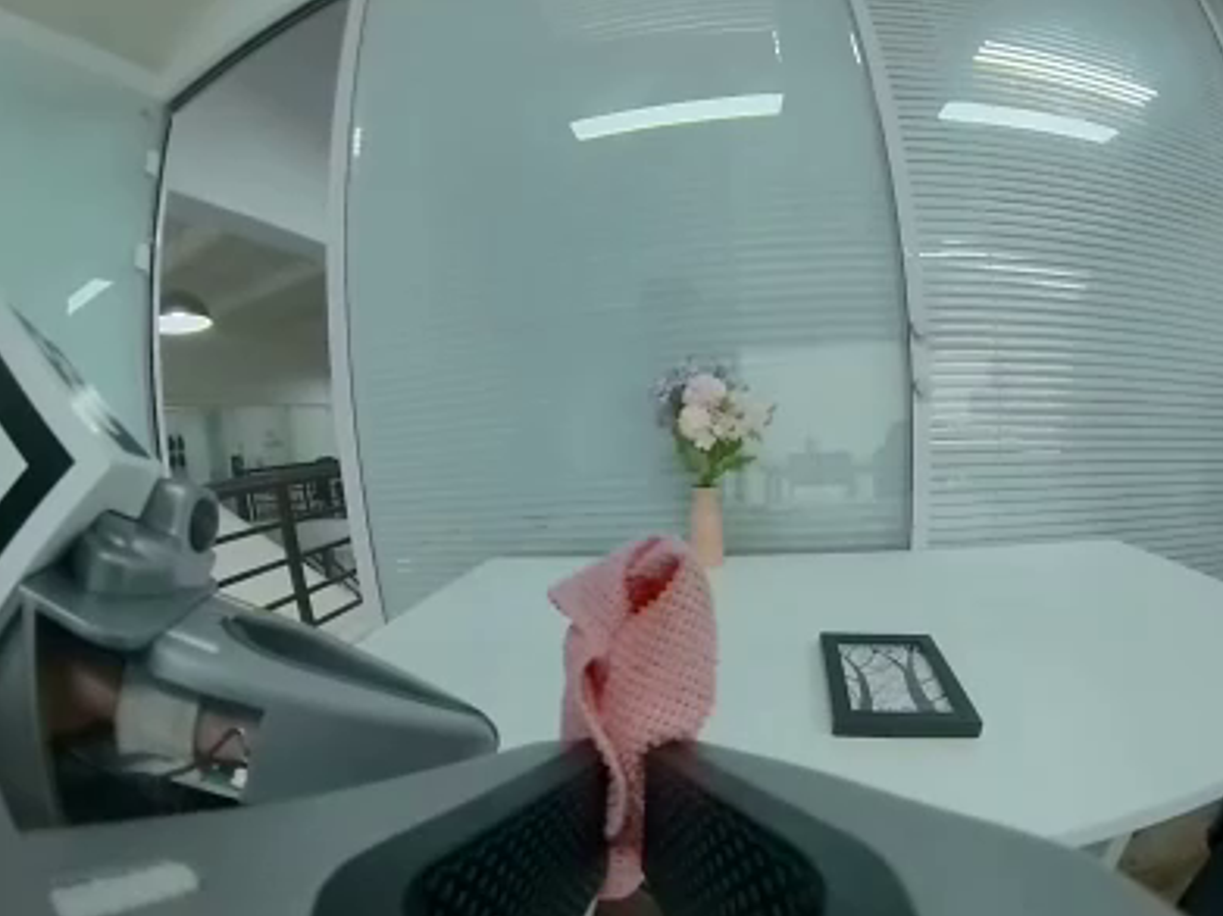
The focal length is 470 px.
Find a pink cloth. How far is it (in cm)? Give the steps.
Location: (639, 626)
Edges: (563, 725), (713, 711)
Size in the image = sqrt((713 - 563)^2 + (725 - 711)^2) = 151 px
Real size: about 3.5 cm
Depth = focal length * real size / size in the image = 470 * 3.5 / 151 = 10.9 cm
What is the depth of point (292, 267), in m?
2.38
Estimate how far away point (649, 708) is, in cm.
10.2
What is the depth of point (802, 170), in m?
0.67
